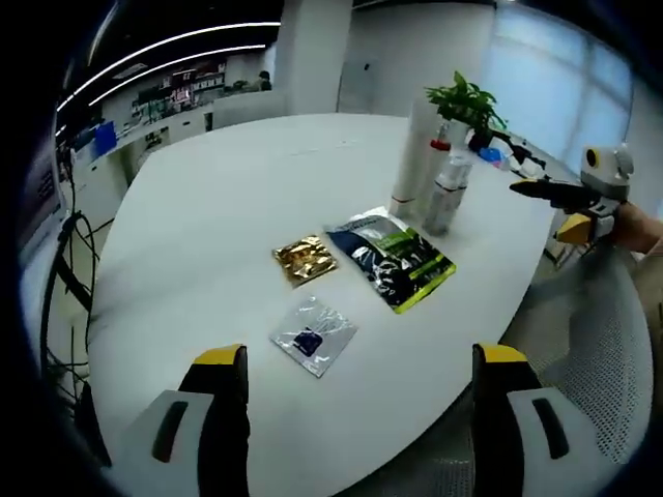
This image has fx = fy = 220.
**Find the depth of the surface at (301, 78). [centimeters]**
194.4 cm

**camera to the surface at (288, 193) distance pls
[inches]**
14.3 in

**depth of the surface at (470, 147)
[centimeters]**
90.2 cm

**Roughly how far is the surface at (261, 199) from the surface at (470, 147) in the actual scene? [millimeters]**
1041 mm

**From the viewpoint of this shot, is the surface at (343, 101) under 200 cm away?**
no

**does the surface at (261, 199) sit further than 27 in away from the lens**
no

